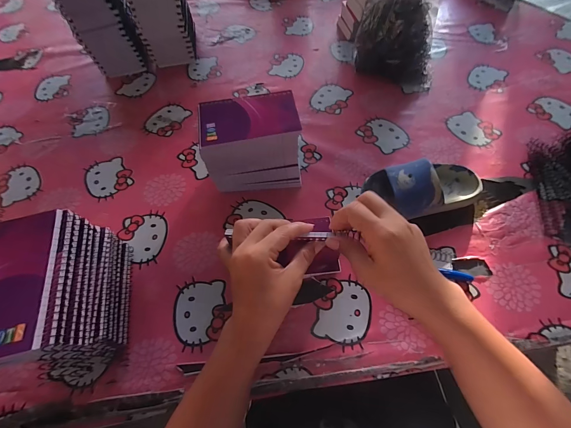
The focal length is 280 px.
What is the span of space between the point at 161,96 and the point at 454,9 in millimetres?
717

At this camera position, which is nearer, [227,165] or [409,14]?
[227,165]

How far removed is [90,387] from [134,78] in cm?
57.0

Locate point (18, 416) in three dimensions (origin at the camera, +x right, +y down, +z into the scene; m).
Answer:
(-0.303, 0.230, 0.320)

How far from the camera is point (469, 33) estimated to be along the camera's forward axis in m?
0.634

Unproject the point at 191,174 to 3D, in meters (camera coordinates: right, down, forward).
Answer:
(-0.159, -0.067, 0.477)

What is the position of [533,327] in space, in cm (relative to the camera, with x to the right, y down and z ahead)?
(30.0, 13.7, 34.0)

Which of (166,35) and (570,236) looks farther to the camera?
(166,35)

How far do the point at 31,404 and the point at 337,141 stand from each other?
21.60 inches

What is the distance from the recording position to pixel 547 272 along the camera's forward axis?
0.371 meters

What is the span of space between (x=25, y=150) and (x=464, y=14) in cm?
97.9

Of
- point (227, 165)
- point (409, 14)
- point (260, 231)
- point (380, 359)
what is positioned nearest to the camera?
point (260, 231)

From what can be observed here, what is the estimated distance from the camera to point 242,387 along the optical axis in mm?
260

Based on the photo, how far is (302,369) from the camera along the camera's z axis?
0.327 meters

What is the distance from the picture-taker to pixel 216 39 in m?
0.663

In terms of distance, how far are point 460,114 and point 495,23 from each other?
346mm

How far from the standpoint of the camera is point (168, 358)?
34.0 cm

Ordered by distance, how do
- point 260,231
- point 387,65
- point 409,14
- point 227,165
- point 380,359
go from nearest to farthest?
point 260,231 < point 380,359 < point 227,165 < point 409,14 < point 387,65

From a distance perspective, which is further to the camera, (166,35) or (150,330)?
(166,35)

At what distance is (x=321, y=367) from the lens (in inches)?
12.91

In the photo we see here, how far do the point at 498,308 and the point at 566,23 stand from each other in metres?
0.727

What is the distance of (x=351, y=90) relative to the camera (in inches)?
21.97

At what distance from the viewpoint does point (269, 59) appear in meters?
0.618
